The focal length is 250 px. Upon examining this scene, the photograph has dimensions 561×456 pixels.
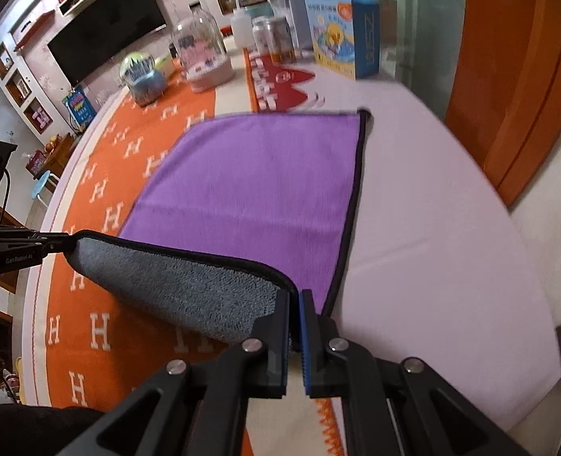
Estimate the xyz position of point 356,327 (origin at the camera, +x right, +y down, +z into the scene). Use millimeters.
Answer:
(62, 82, 181)

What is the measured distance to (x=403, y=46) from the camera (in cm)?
47.0

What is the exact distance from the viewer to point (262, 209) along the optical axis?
0.832ft

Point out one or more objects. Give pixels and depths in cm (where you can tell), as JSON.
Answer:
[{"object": "picture box", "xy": [340, 33], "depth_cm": 30.8}, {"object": "orange door", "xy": [532, 77]}, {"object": "glass dome", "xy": [204, 49]}]

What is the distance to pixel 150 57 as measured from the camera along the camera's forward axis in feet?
1.439

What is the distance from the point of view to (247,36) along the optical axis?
21.90 inches

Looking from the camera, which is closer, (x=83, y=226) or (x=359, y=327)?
(x=359, y=327)

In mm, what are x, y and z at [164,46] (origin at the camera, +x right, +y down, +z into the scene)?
(-1032, -1577, 1510)

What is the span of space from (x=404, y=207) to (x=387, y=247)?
0.050m

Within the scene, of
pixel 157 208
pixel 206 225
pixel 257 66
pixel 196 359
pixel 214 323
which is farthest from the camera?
pixel 257 66

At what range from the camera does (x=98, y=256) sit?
0.619ft

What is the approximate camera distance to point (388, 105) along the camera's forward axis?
313 millimetres

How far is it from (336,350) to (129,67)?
70.4 cm

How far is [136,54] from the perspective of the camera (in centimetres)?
41.9

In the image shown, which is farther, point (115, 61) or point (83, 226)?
point (115, 61)

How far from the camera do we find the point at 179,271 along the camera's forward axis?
0.508ft

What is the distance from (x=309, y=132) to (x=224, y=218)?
156 millimetres

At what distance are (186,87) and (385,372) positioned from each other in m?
0.645
